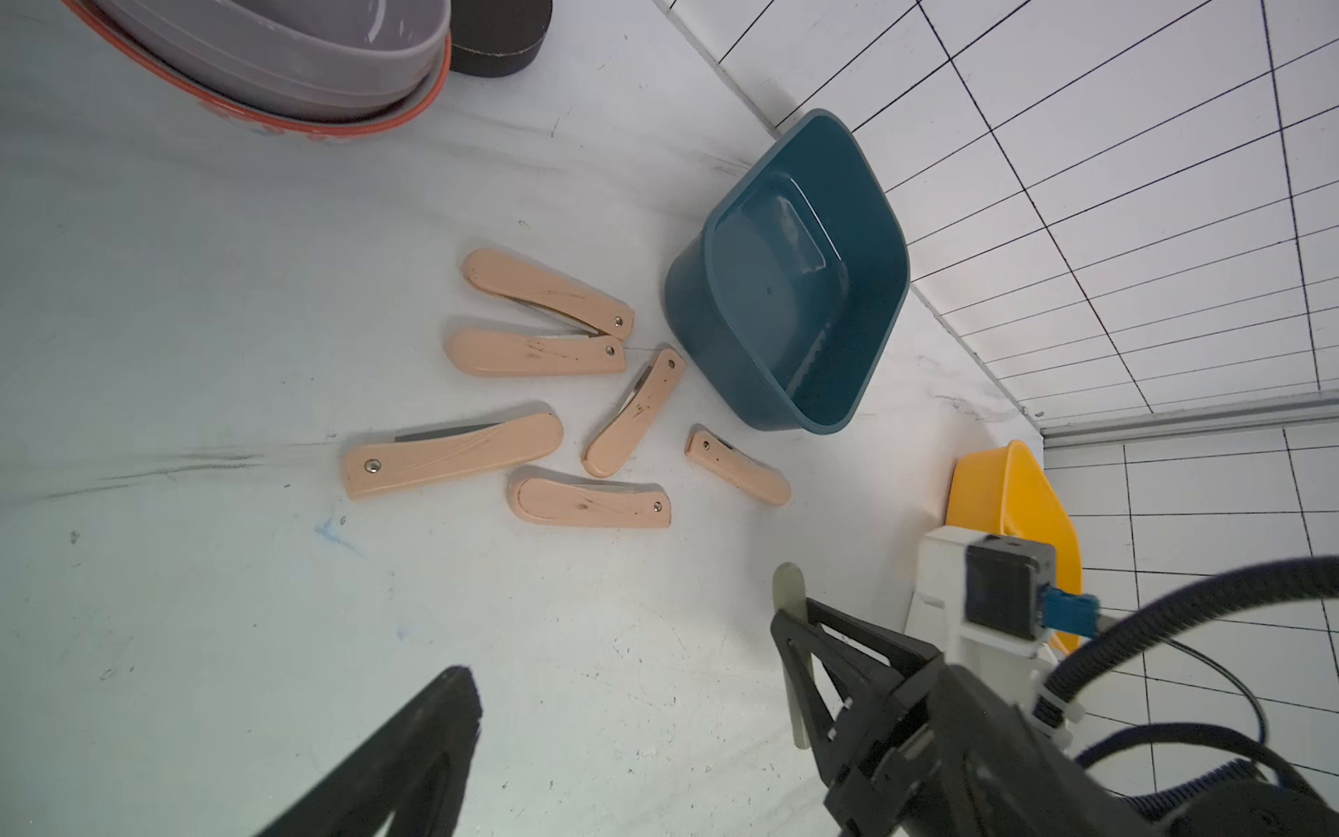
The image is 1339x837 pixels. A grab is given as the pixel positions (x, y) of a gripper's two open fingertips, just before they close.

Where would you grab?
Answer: [[538, 401], [557, 264]]

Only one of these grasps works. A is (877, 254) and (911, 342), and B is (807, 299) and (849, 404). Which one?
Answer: B

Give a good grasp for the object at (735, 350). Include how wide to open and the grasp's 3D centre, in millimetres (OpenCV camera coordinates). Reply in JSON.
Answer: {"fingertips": [[721, 154], [754, 206]], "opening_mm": 41, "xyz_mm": [33, -163, 342]}

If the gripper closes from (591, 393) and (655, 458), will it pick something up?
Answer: Yes

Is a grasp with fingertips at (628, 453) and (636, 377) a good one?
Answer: No

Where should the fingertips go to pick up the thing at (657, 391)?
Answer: [[605, 390], [658, 437]]

